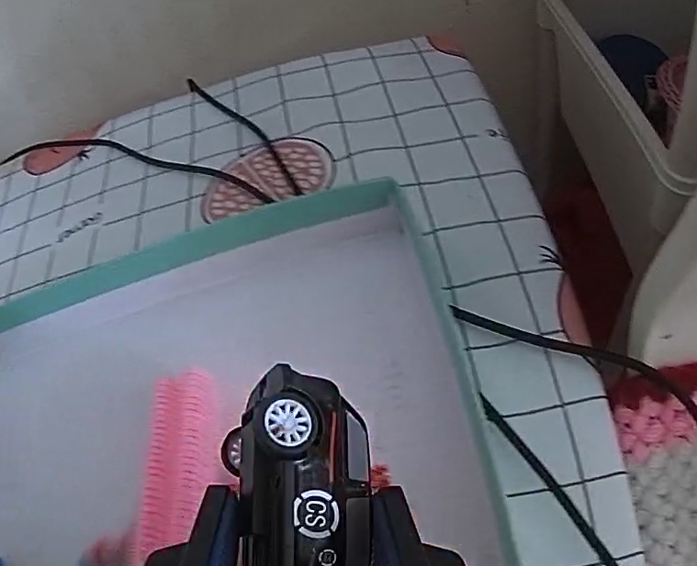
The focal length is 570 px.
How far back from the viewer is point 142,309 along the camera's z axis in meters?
0.242

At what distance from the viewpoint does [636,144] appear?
25.1 centimetres

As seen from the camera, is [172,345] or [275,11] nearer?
[172,345]

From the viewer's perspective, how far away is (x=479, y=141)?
271 mm

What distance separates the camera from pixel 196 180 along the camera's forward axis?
29.4cm

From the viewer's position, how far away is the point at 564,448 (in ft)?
0.589

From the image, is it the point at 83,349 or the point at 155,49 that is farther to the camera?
the point at 155,49

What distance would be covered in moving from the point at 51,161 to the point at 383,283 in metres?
0.261

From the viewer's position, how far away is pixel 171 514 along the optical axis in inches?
5.89

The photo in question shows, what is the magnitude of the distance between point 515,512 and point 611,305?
0.244 meters

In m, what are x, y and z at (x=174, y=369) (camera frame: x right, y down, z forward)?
(-0.071, 0.035, 0.221)

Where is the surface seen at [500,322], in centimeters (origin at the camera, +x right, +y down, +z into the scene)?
(5.8, 1.4, 21.1)

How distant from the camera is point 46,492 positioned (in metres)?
0.201

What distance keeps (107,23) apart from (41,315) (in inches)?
9.59

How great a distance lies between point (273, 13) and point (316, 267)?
239 mm

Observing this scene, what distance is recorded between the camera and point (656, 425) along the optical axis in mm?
176

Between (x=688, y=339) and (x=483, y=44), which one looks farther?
(x=483, y=44)

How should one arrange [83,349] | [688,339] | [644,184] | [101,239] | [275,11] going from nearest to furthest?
[688,339], [83,349], [644,184], [101,239], [275,11]

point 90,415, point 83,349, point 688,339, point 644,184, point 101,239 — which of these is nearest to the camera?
point 688,339

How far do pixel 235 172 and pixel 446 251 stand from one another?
0.405 ft

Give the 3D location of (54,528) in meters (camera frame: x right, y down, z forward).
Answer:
(-0.118, 0.097, 0.190)

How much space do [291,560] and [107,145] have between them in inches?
12.33

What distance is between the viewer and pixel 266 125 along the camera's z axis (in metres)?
0.308
